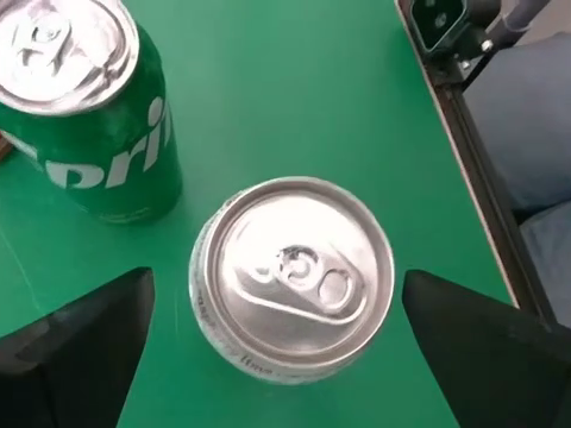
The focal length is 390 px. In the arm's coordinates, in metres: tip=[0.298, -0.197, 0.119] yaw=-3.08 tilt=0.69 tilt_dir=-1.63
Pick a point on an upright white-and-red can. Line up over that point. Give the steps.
Upright white-and-red can: pixel (292, 279)
Going straight down, the gripper lands at: (280, 284)
Offset right in the picture ≈ 0.003 m
Offset up in the picture ≈ 0.001 m
Picture right, in the arm's axes = (cos(yaw), sin(yaw)) = (cos(-3.08), sin(-3.08)) = (-0.998, -0.062)
Picture up, in the arm's axes = (-sin(yaw), cos(yaw)) = (0.062, -0.998)
Move = offset right × picture right + offset up × picture up = 0.003 × (-0.998, -0.062) + 0.001 × (0.062, -0.998) = (-0.003, -0.001) m
Target = tip + move = (0.298, -0.197) + (-0.003, -0.001) = (0.295, -0.198) m
Length of the move = √((-0.003)² + (-0.001)²) = 0.003 m
Already lined up (within 0.02 m)? 0.003 < 0.02, so yes
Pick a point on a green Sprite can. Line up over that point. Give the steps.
Green Sprite can: pixel (75, 107)
Going straight down, the gripper lands at: (280, 284)
Offset right in the picture ≈ -0.062 m
Offset up in the picture ≈ 0.053 m
Picture right, in the arm's axes = (cos(yaw), sin(yaw)) = (cos(-3.08), sin(-3.08)) = (-0.998, -0.062)
Picture up, in the arm's axes = (-sin(yaw), cos(yaw)) = (0.062, -0.998)
Move = offset right × picture right + offset up × picture up = -0.062 × (-0.998, -0.062) + 0.053 × (0.062, -0.998) = (0.065, -0.049) m
Target = tip + move = (0.298, -0.197) + (0.065, -0.049) = (0.363, -0.246) m
Length of the move = √(0.065² + (-0.049)²) = 0.081 m
Already lined up (within 0.02 m)? 0.081 ≥ 0.02, so no
